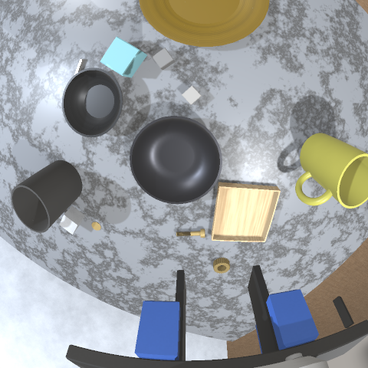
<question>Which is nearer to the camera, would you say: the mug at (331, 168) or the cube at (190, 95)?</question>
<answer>mug</answer>
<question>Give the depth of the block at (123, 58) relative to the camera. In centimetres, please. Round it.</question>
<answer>21</answer>
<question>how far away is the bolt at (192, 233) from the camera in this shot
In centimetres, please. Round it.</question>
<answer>34</answer>
